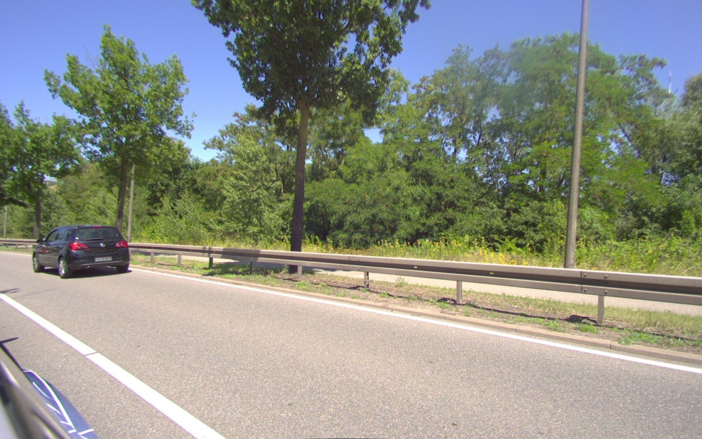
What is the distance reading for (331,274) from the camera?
10.2m

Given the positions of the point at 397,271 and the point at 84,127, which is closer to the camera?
the point at 397,271

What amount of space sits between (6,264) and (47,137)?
503 inches

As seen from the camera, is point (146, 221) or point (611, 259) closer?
point (611, 259)

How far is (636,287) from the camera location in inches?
172

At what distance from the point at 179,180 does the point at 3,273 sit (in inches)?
1247

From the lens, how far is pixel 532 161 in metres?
18.5

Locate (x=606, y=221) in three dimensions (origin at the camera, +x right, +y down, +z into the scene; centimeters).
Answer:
(1127, 14, 1578)

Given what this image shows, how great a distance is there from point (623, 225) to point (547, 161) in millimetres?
6683

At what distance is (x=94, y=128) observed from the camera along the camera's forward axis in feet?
53.1

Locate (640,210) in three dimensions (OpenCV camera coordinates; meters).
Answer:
(16.40, -0.45, 20.32)

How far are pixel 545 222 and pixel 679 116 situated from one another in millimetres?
11483

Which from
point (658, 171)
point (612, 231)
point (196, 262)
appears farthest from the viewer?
point (658, 171)

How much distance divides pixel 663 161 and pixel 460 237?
13699mm

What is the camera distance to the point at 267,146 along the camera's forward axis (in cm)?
2836

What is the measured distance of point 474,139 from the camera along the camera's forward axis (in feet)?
68.2

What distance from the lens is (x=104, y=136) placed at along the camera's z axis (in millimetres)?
17359

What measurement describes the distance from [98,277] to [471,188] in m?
16.5

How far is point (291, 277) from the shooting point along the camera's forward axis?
9.29m

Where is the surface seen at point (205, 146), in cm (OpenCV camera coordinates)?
(-1090, -539, 2842)

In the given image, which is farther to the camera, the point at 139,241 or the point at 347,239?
the point at 347,239

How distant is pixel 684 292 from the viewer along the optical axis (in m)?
4.05

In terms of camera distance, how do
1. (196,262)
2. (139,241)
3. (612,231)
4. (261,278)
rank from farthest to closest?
(612,231), (196,262), (139,241), (261,278)
